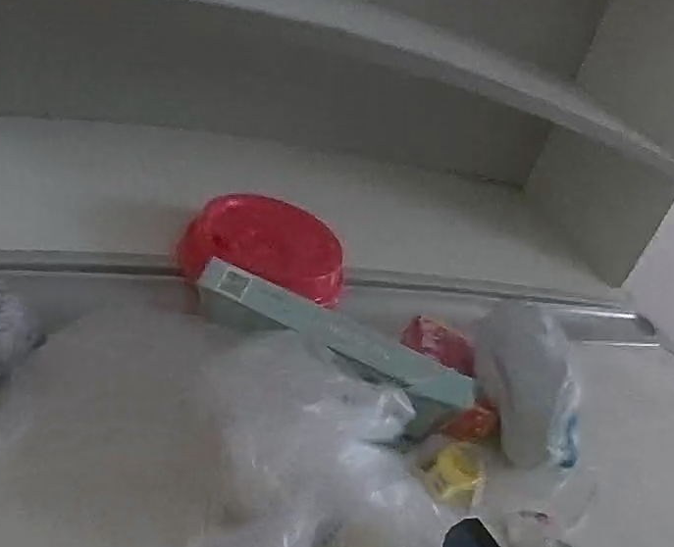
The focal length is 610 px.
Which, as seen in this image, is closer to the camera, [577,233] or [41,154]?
[41,154]

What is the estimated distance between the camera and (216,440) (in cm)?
24.8

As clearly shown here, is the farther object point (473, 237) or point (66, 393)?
point (473, 237)

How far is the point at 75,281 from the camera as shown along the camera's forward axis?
29.3cm

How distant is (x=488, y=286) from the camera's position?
0.45 meters

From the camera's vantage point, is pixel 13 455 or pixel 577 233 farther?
pixel 577 233

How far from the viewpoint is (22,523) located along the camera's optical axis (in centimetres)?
18.1

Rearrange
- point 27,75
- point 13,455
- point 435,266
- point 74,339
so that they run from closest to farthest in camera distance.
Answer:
point 13,455
point 74,339
point 27,75
point 435,266

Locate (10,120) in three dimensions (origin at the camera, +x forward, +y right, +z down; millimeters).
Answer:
(358, -211, -110)

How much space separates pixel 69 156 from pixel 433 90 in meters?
0.29

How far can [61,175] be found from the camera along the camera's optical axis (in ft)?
1.18

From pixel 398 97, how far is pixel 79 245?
0.28 metres

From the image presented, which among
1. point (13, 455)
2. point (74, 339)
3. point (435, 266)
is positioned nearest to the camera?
point (13, 455)

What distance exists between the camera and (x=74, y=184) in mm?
357

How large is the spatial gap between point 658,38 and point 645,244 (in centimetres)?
17.9

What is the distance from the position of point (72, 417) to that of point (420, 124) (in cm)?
37.6

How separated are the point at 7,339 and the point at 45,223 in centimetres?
9.4

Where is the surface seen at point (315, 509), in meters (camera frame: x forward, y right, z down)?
(0.234, -0.006, 0.095)

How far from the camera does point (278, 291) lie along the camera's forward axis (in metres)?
0.30

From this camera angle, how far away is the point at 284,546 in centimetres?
21.8

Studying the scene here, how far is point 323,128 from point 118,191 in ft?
0.57

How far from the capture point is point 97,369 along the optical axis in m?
0.25

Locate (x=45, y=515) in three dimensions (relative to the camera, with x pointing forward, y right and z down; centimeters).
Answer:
(18.8, -10.3, 8.7)
